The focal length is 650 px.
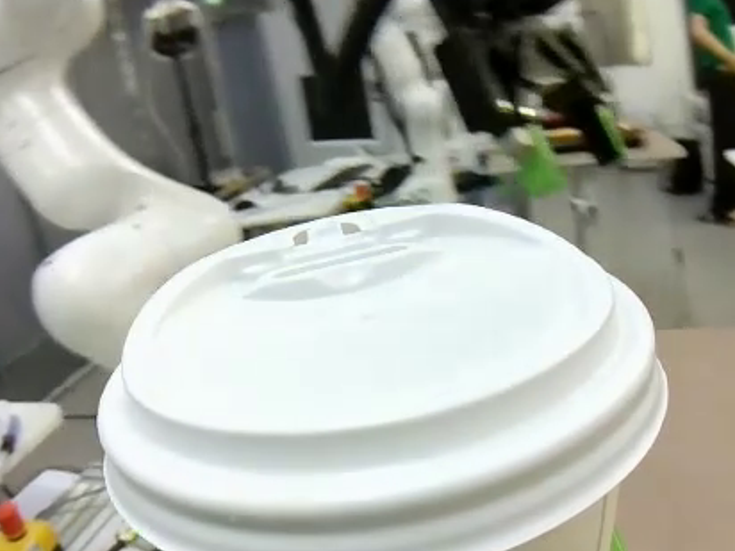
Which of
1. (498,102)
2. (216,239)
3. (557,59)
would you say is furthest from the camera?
(216,239)

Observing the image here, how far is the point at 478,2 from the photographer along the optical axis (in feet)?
1.179

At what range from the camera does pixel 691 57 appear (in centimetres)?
549.8

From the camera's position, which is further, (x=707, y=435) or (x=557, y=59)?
(x=707, y=435)

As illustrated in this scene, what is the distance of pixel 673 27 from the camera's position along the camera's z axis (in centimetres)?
546.2

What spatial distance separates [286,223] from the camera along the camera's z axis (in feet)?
7.223

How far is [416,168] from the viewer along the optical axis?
2088 millimetres

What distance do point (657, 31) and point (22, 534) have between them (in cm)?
638.6

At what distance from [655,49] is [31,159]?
6.206m

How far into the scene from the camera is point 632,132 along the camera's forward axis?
1.929 meters

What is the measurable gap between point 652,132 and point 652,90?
14.227 feet

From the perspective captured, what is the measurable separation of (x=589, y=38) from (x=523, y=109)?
6.147m

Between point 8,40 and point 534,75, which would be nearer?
point 534,75

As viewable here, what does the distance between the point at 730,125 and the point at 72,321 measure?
415.1cm

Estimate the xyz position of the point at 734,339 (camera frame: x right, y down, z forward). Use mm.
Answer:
(436, 67, 686)

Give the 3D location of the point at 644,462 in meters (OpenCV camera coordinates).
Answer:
(0.245, 0.160, 0.519)

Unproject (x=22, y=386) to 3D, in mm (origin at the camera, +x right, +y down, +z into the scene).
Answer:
(-1923, 575, 3229)

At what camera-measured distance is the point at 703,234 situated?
3659 mm

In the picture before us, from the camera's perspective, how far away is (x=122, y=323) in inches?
23.37

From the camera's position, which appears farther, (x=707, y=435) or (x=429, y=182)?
(x=429, y=182)

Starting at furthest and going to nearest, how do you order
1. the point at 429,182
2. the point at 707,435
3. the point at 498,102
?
the point at 429,182, the point at 707,435, the point at 498,102

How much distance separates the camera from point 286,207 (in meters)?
2.355

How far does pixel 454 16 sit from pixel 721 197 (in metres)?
4.193
